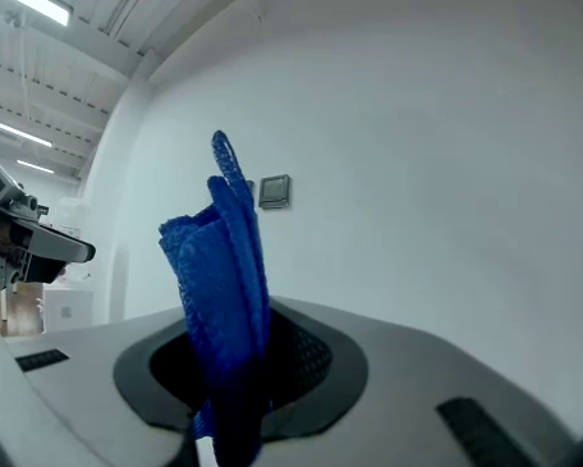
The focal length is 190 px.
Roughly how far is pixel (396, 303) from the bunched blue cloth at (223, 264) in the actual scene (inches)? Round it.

15

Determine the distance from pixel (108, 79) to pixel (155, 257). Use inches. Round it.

115

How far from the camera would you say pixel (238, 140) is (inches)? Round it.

24

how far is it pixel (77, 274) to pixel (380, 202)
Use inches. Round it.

63

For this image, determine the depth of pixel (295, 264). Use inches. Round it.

18

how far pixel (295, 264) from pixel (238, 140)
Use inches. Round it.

19

